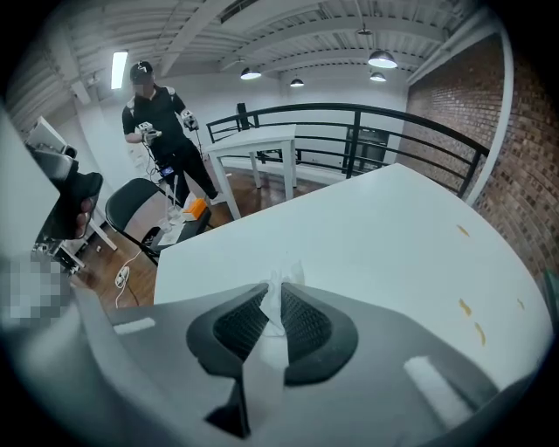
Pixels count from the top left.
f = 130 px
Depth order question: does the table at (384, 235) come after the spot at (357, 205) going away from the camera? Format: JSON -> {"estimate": false}
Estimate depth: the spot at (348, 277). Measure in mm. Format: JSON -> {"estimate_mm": 108}
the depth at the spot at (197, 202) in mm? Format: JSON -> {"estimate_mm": 753}
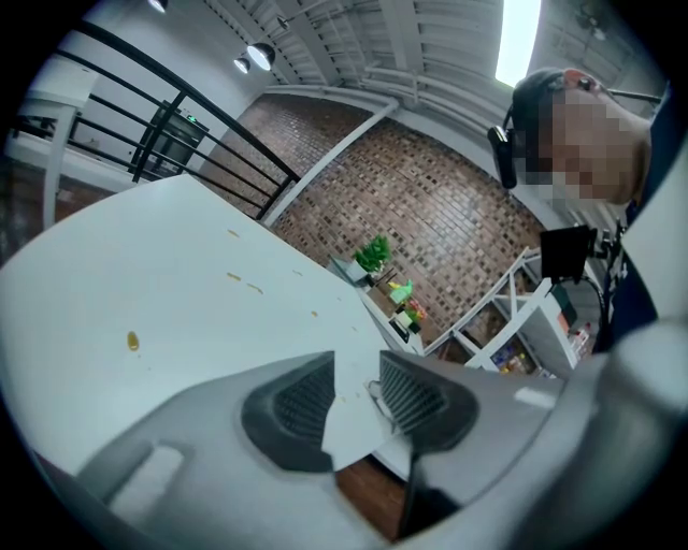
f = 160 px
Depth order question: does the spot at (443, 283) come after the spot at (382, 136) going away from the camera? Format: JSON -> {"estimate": false}
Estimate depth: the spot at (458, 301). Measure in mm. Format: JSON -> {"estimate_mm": 1148}
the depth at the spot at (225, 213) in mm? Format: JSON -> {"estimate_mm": 345}
